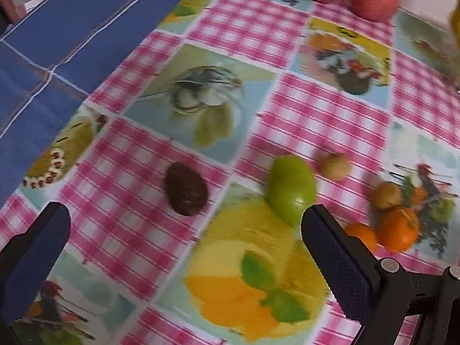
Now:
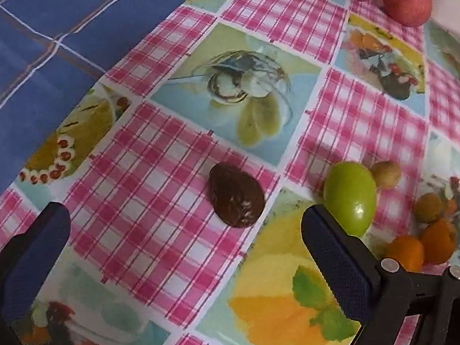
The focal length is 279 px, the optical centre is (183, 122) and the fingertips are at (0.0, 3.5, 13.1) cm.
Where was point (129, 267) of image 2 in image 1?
[104, 250]
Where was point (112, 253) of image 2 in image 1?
[91, 240]
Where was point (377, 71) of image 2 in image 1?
[334, 69]
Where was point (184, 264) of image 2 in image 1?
[147, 248]
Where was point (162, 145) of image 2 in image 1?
[132, 152]
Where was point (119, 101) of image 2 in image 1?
[99, 118]
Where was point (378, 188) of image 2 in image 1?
[330, 180]
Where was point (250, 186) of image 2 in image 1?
[195, 182]
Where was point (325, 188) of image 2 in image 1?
[268, 182]
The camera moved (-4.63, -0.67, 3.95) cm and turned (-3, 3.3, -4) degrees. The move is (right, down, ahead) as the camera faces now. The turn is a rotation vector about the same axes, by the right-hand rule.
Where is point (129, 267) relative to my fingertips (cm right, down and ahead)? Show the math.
Match in image 1: (104, 250)
Lens distortion: too large to triangulate
Depth ≈ 15.9 cm
Right of the camera ≈ -3.4 cm
Down from the camera ≈ 9.3 cm
From the fingertips = (right, down, depth) - fingertips = (-3.4, 9.3, 15.9) - (0.0, 3.5, 13.1) = (-3.4, 5.8, 2.8) cm
Between the fingers? no
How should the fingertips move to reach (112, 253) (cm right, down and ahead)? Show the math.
Match in image 1: (91, 240)
Lens distortion: too large to triangulate
Depth ≈ 16.4 cm
Right of the camera ≈ -4.6 cm
Down from the camera ≈ 8.6 cm
From the fingertips = (right, down, depth) - fingertips = (-4.6, 8.6, 16.4) - (0.0, 3.5, 13.1) = (-4.6, 5.1, 3.3) cm
Between the fingers? no
